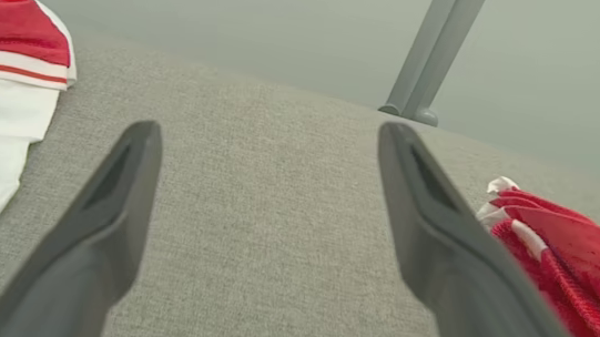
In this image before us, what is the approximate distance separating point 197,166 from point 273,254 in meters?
0.07

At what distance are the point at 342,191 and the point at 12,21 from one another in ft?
0.72

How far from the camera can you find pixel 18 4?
288 mm

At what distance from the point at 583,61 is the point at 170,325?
699 millimetres

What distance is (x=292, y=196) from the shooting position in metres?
0.32

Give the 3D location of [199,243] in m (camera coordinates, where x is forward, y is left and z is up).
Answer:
(0.267, 0.049, -0.036)

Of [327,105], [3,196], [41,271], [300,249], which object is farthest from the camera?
[327,105]

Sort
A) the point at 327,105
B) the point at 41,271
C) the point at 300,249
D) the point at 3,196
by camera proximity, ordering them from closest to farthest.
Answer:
the point at 41,271 < the point at 3,196 < the point at 300,249 < the point at 327,105

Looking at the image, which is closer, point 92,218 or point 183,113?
point 92,218

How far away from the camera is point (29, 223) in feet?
0.79

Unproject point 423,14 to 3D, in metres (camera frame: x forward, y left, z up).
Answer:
(0.680, -0.155, 0.193)

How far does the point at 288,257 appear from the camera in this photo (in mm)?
281

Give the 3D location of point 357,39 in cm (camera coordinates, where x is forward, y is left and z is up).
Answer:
(68.8, -7.4, 16.5)

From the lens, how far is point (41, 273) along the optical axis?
7.4 cm

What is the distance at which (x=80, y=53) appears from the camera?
37.1 centimetres

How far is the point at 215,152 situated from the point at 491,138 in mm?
560

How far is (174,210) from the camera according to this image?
278mm

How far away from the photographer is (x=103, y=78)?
1.168 feet

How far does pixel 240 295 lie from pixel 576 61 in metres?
0.66

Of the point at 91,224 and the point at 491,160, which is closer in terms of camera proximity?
the point at 91,224

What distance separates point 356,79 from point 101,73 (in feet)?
1.38

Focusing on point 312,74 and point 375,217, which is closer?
point 375,217

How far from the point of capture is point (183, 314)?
234 mm
